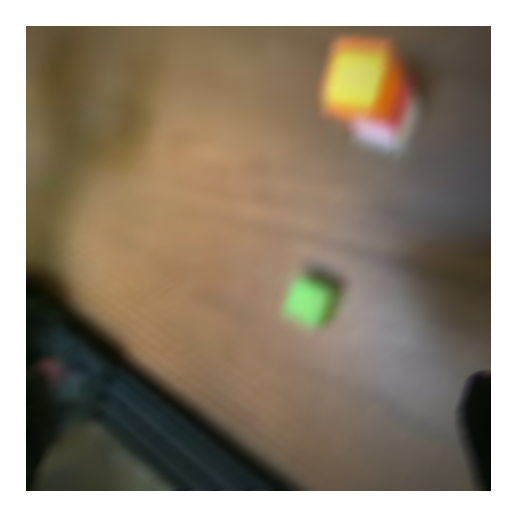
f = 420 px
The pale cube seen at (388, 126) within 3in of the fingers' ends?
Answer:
nope
